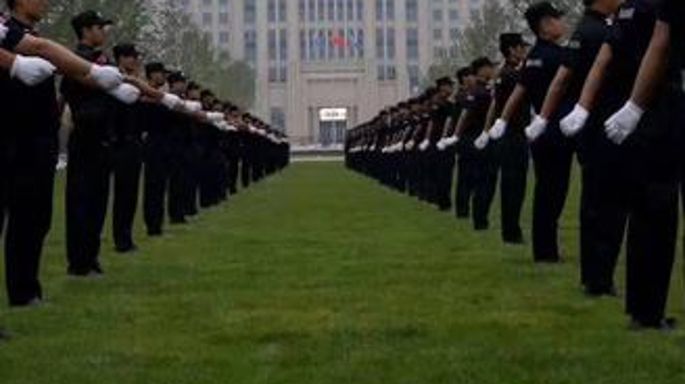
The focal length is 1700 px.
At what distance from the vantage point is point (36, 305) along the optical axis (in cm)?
1238

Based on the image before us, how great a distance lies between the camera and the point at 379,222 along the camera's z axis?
80.1ft

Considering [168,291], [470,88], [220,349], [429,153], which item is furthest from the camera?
[429,153]

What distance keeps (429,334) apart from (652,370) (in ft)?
6.58

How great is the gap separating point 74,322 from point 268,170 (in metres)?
44.6

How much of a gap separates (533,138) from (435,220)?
11.0m

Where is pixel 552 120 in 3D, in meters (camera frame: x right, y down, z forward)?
(1.69, -0.58, 13.66)

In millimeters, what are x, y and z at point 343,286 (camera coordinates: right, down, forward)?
(9, 748, 13421)

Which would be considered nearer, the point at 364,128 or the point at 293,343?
the point at 293,343

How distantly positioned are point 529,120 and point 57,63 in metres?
9.54

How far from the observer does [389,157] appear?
41414 mm

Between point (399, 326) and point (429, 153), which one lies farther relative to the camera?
point (429, 153)

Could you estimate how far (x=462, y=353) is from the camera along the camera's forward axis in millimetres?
9110

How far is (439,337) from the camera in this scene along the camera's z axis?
32.7 feet

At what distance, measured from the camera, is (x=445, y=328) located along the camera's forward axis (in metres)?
10.4

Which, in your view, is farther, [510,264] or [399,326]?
[510,264]

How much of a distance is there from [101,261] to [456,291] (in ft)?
17.3

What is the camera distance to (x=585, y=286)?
40.3 feet

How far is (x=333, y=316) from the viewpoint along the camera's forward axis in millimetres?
11188

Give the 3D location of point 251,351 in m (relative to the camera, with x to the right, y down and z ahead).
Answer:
(-0.50, 0.88, 9.41)

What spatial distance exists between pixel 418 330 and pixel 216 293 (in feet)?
10.3

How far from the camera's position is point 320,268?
15.5 meters

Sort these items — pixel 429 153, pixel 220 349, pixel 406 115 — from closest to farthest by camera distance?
pixel 220 349
pixel 429 153
pixel 406 115
